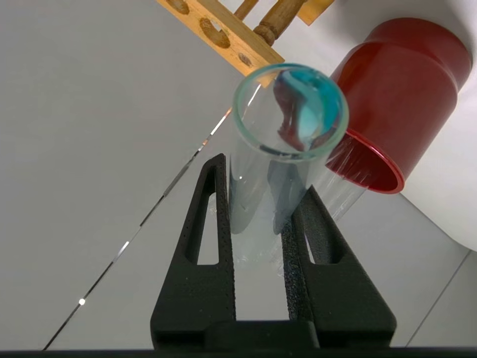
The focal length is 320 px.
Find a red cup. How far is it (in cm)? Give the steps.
Pixel: (402, 95)
Endpoints: (338, 66), (438, 132)
Span in the image = sqrt((438 - 338)^2 + (132 - 66)^2) = 120 px
True span: about 7.4 cm
Depth = focal length * true span / span in the image = 320 * 7.4 / 120 = 19.7 cm
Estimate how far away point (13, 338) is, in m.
0.374
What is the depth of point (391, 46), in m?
0.193
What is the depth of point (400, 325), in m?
0.470
